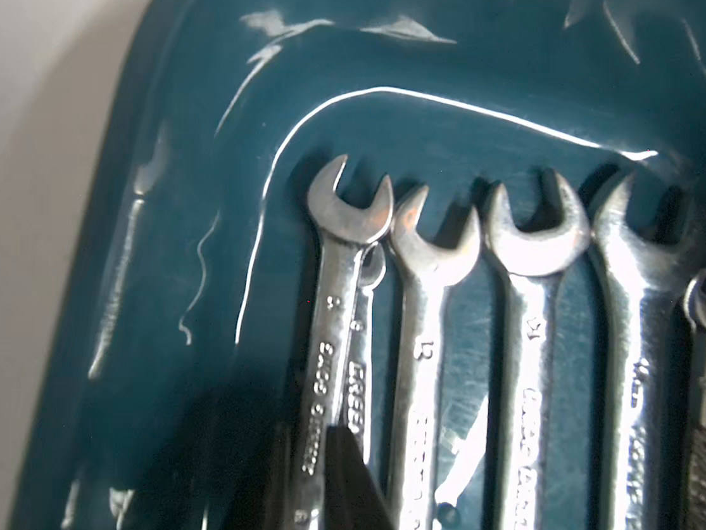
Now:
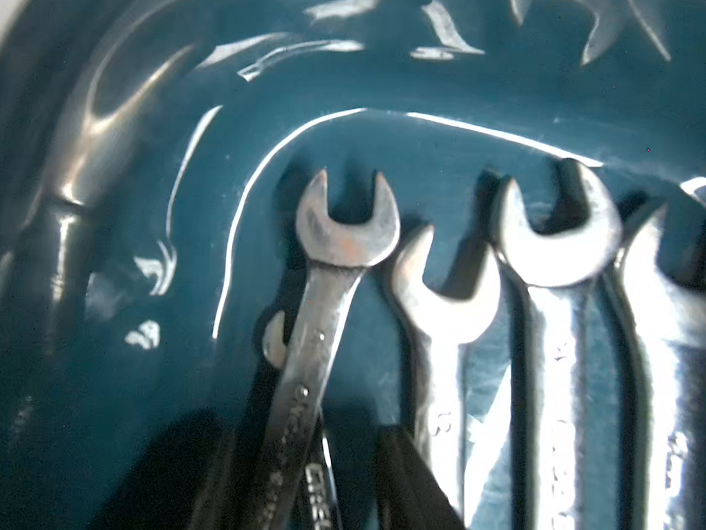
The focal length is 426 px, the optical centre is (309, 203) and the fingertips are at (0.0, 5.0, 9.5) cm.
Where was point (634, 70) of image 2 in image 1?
[606, 68]
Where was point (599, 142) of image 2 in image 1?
[573, 122]
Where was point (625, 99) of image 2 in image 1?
[597, 89]
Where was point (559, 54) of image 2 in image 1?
[541, 46]
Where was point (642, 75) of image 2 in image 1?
[614, 73]
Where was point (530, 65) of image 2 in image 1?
[515, 55]
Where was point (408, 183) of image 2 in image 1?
[407, 152]
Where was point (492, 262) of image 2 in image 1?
[476, 227]
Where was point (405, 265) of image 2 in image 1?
[402, 218]
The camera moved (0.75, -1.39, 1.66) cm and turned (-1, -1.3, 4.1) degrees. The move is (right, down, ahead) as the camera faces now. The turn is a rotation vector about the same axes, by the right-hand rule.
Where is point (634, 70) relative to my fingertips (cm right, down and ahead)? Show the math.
Match in image 1: (606, 68)
Lens distortion: small
Without the rotation = (606, 68) rotated by (1, 1.3, -4.1) degrees = (612, 36)
Disparity in y = 36 - 70 = -34 px
Pixels from centre = 36 - 203 = -167 px
Depth = (focal length * move down - pixels from centre * move ahead) / disparity = (426 * (-1.39) - (-167) * 1.66) / (-34) = (-592.14 - (-277.22)) / (-34) = -314.92 / (-34) = 9.3 cm
Right of the camera ~ 7.1 cm
Down from the camera ~ -2.7 cm
From the fingertips = (right, down, depth) - fingertips = (7.1, -2.7, 9.3) - (0.0, 5.0, 9.5) = (7.1, -7.7, -0.2) cm
Between the fingers? no
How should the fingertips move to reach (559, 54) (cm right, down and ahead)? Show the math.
Match in image 1: (541, 46)
Lens distortion: small, but non-square pixels can throw off triangulation
Depth by eye ~ 9.3 cm
Right of the camera ~ 5.5 cm
Down from the camera ~ -3.1 cm
From the fingertips = (right, down, depth) - fingertips = (5.5, -3.1, 9.3) - (0.0, 5.0, 9.5) = (5.5, -8.1, -0.2) cm
Between the fingers? no
